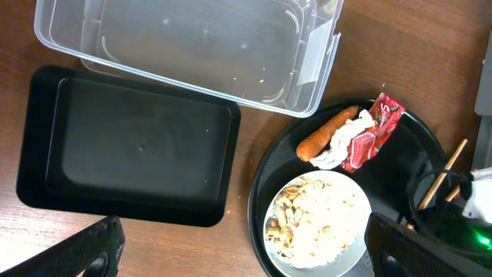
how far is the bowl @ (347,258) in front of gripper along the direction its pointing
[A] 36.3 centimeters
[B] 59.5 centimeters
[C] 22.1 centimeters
[C] 22.1 centimeters
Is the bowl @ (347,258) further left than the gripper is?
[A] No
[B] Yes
[A] No
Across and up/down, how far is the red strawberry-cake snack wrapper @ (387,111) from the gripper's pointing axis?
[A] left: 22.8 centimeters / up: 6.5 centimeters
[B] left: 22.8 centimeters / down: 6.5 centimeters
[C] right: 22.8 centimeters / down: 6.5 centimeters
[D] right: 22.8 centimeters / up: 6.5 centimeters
[C] right: 22.8 centimeters / down: 6.5 centimeters
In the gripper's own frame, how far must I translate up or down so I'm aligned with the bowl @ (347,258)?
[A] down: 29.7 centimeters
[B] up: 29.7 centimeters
[A] down: 29.7 centimeters
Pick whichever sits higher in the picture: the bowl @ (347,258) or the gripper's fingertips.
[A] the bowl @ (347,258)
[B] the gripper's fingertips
[B] the gripper's fingertips
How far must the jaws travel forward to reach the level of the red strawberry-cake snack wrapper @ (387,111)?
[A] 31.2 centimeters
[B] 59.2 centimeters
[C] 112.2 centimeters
[A] 31.2 centimeters
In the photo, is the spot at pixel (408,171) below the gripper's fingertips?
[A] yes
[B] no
[B] no
